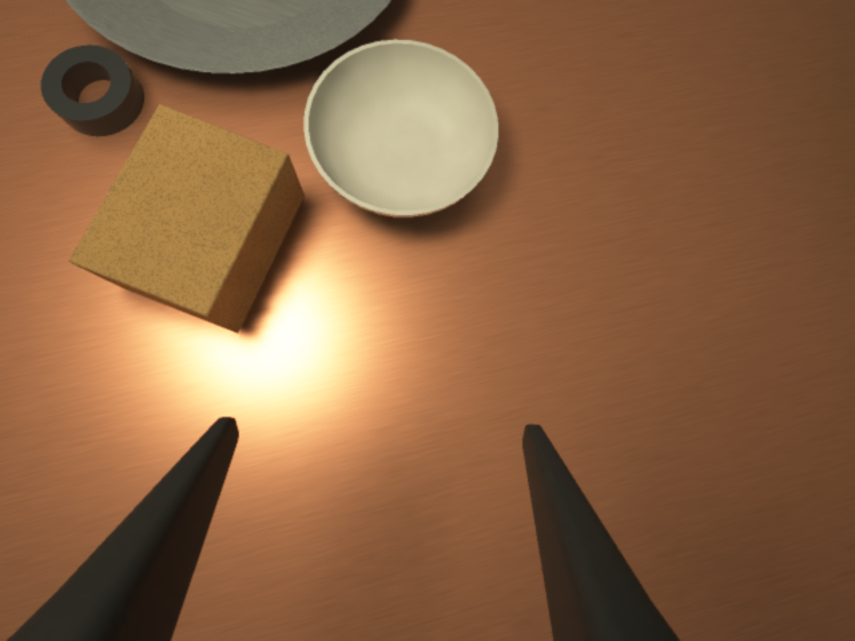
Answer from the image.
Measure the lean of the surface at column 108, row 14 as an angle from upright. Approx. 68 deg
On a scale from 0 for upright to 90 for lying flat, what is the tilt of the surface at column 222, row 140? Approx. 90 deg
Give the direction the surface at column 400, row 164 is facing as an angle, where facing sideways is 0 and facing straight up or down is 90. Approx. 90 deg
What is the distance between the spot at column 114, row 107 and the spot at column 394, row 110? Approx. 8 inches
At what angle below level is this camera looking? Approx. 78 deg
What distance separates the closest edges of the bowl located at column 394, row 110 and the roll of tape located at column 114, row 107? Approx. 5 inches
